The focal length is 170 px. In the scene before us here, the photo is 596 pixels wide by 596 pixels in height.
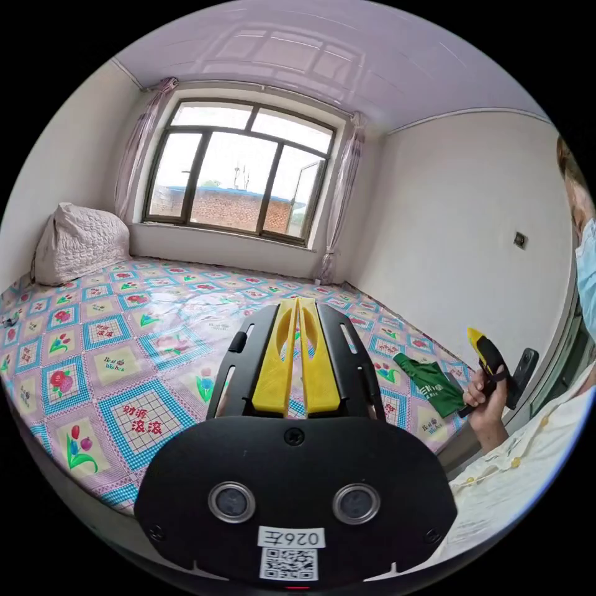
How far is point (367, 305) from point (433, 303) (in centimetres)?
69.9

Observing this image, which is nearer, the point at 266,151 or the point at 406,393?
the point at 406,393

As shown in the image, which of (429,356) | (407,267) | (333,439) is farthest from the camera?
(407,267)

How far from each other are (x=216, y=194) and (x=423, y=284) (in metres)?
2.464

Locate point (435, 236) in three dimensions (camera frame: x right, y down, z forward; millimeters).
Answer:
(1186, -586, 1181)

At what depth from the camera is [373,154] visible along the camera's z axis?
5.493 feet

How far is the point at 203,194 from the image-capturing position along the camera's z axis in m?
1.712

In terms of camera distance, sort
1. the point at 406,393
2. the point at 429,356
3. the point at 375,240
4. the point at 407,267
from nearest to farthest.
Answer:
the point at 406,393
the point at 429,356
the point at 407,267
the point at 375,240

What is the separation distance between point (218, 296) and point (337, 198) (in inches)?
66.94

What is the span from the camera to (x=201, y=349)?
653mm

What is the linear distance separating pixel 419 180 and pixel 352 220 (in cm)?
96.1

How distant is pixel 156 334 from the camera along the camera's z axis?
632 millimetres

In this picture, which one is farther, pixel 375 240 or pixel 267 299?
pixel 375 240

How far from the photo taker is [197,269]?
1630 millimetres

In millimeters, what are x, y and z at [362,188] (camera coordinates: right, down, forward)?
(801, -1453, 1843)

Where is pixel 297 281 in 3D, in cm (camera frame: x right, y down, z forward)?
(-2.9, -26.2, 206.4)

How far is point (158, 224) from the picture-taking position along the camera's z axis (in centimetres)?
151.1

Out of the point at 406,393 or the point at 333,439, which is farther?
the point at 406,393

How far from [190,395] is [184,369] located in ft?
0.409

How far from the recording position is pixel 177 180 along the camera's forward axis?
150.9 centimetres

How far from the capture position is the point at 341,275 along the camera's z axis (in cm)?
235.0

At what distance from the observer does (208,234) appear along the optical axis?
1.721 m

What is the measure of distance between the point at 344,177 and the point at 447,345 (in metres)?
2.002
